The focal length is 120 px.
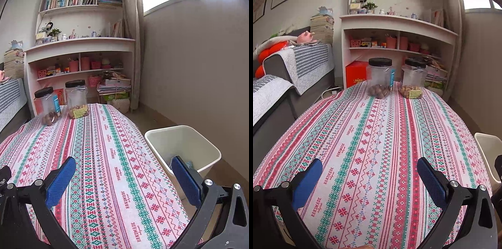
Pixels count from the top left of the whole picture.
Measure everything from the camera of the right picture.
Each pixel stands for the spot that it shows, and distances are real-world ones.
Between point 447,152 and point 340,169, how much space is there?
0.264 metres

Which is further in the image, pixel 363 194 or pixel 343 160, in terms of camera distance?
pixel 343 160

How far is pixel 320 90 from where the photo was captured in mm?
934

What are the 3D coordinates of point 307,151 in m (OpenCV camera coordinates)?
(-0.168, 0.066, 0.240)

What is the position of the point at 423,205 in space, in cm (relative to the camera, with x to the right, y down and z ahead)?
(8.7, 14.6, 16.6)

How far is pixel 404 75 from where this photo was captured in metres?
0.461

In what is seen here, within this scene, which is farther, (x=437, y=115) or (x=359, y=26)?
(x=359, y=26)

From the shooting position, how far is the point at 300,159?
22.2 centimetres

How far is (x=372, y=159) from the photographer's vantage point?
245 mm

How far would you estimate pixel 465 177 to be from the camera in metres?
0.203

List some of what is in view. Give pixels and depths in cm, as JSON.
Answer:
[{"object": "tablecloth", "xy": [372, 134], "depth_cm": 30.9}]

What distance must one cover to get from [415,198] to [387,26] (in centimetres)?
101.4

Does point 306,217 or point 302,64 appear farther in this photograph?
point 302,64

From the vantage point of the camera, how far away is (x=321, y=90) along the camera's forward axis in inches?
37.43

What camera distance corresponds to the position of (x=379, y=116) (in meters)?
0.373

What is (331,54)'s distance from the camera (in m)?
0.967

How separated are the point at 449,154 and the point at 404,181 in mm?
150

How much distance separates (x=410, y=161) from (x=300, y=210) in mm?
249
